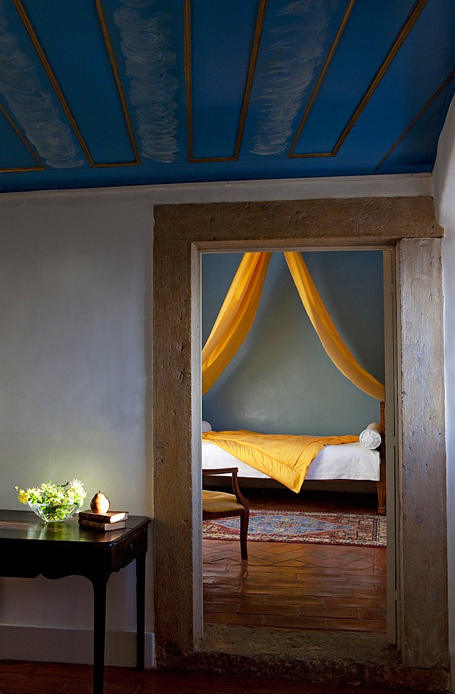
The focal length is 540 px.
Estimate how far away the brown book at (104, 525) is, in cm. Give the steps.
Endpoints: (79, 524), (125, 526)
Actual span ≈ 21.4 cm
Span in pixels = √((125 - 79)² + (526 - 524)²) = 46 px
Distance = focal length × actual span / span in pixels = 540 × 21.4 / 46 = 251.2 cm
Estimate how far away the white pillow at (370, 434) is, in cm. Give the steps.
Endpoints: (372, 422), (372, 449)
Actual span ≈ 28.8 cm
Span in pixels = 449 - 422 = 27 px
Distance = focal length × actual span / span in pixels = 540 × 28.8 / 27 = 576.0 cm
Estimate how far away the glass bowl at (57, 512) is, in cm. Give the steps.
Endpoints: (28, 504), (80, 505)
Actual span ≈ 24.6 cm
Span in pixels = √((80 - 28)² + (505 - 504)²) = 52 px
Distance = focal length × actual span / span in pixels = 540 × 24.6 / 52 = 255.5 cm
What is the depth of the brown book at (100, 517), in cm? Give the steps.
Endpoints: (78, 516), (127, 516)
Actual span ≈ 22.9 cm
Span in pixels = 127 - 78 = 49 px
Distance = focal length × actual span / span in pixels = 540 × 22.9 / 49 = 252.4 cm
